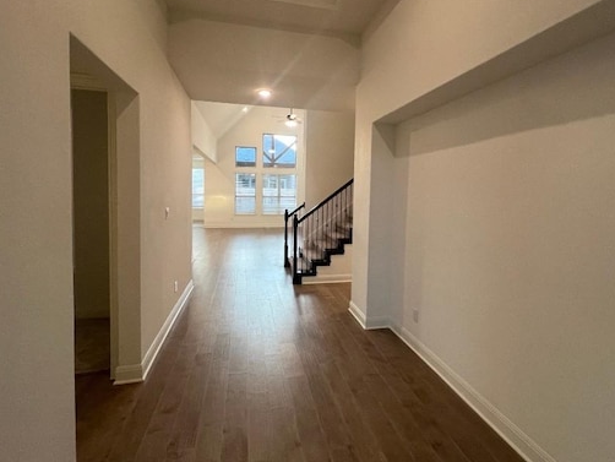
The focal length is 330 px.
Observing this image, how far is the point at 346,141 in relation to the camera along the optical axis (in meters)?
6.66

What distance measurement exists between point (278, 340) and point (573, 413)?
233cm

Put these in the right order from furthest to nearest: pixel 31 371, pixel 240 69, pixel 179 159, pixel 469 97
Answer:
pixel 179 159, pixel 240 69, pixel 469 97, pixel 31 371

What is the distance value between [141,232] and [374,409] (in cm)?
208

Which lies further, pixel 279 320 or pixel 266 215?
pixel 266 215

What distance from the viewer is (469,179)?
2277 mm

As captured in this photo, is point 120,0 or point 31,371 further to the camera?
point 120,0

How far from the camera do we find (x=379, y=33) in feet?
9.55

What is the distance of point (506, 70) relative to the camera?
1805 millimetres

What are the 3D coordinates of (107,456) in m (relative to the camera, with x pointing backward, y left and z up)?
(-1.95, 1.09, -1.22)

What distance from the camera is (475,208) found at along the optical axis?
87.4 inches

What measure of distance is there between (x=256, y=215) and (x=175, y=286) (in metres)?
8.82

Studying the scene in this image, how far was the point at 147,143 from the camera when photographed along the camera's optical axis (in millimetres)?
2552

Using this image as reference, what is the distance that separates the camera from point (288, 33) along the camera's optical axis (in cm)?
308

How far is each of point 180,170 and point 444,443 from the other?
11.6 ft

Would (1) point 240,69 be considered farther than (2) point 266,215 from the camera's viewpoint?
No

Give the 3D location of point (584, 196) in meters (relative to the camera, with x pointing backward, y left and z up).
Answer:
(-1.48, -1.33, 0.17)

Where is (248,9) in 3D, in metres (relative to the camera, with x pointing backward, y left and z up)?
(-2.83, 0.53, 2.01)

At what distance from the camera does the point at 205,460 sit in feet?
6.27

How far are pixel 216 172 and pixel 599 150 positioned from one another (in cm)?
1173

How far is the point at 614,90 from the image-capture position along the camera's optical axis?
133 centimetres

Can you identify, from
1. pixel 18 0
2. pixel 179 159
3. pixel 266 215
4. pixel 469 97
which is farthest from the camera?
pixel 266 215

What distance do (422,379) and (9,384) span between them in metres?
2.50
